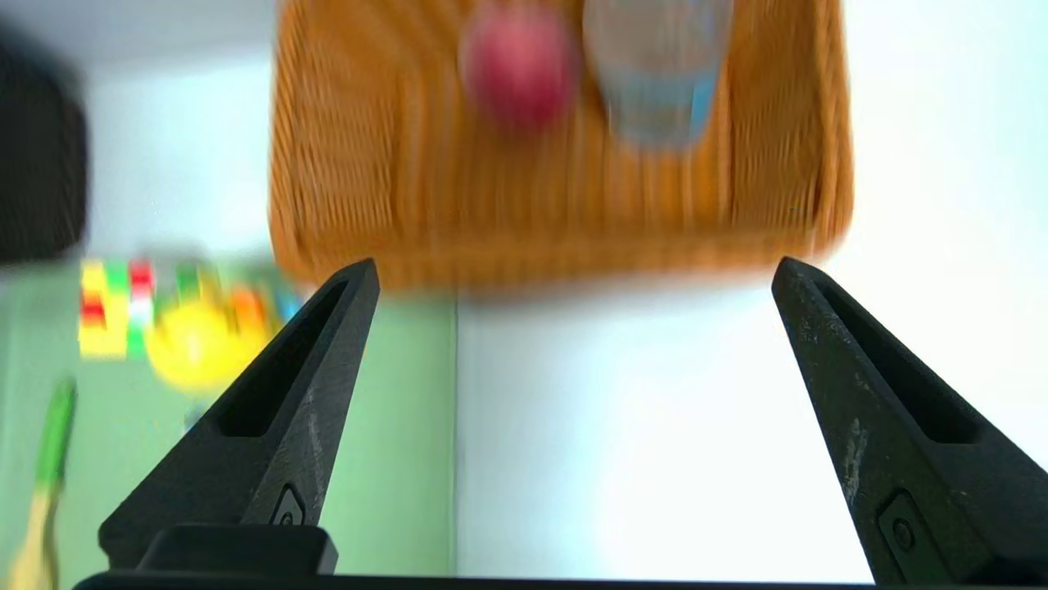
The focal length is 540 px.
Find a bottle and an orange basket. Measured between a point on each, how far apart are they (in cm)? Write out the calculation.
Bottle: at (652, 115), depth ≈ 30.8 cm
Orange basket: at (478, 210), depth ≈ 34.4 cm
Offset in the image plane ≈ 11.5 cm
Depth offset = 34.4 - 30.8 = 3.6 cm
Straight-line distance = √(offset in the image plane² + depth offset²) = √(11.5² + 3.6²) = 12.1 cm
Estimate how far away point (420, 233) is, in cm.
34.9
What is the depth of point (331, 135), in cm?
31.6
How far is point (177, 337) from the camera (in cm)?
25.2
